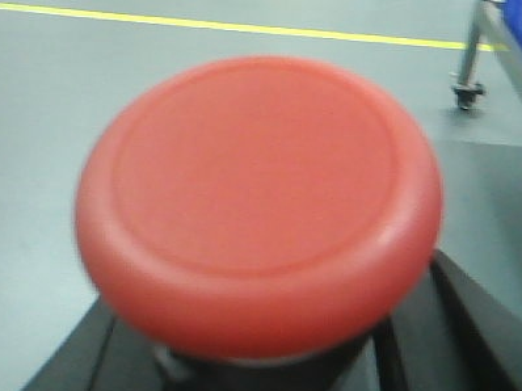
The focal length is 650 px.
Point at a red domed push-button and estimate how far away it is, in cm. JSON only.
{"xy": [257, 206], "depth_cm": 7.3}
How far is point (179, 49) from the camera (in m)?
2.408
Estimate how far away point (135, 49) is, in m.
2.372
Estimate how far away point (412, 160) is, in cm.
7.7
